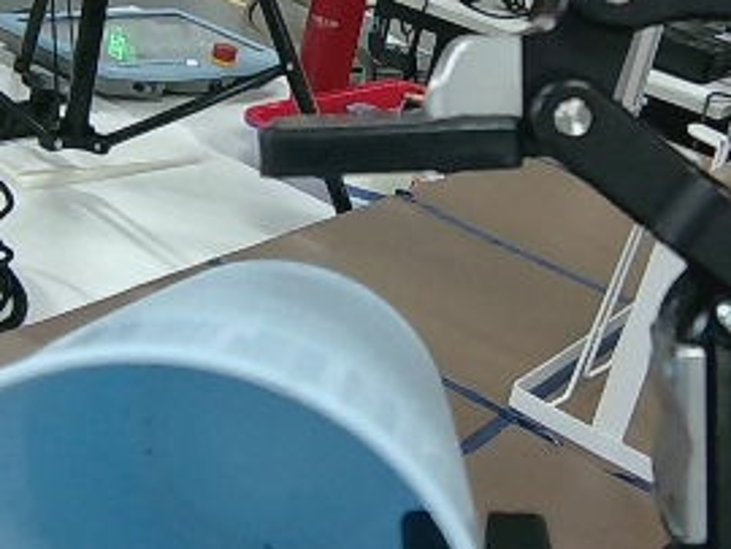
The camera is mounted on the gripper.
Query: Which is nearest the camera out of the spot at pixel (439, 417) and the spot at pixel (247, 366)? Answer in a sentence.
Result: The spot at pixel (439, 417) and the spot at pixel (247, 366) differ in depth, and the closer of them is the spot at pixel (247, 366).
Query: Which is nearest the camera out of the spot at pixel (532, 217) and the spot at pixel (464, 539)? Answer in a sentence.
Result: The spot at pixel (532, 217) and the spot at pixel (464, 539) differ in depth, and the closer of them is the spot at pixel (464, 539).
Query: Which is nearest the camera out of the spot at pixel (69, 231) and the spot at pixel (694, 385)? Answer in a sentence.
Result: The spot at pixel (69, 231) and the spot at pixel (694, 385) differ in depth, and the closer of them is the spot at pixel (694, 385).
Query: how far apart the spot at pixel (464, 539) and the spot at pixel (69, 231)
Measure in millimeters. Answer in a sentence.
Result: Measured in 3D, the distance from the spot at pixel (464, 539) to the spot at pixel (69, 231) is 939 mm.
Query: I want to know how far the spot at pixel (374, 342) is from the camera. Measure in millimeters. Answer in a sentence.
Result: In camera coordinates, the spot at pixel (374, 342) has a depth of 183 mm.
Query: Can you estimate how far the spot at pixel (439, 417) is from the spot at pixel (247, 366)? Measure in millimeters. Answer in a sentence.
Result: The spot at pixel (247, 366) and the spot at pixel (439, 417) sit about 38 mm from each other.
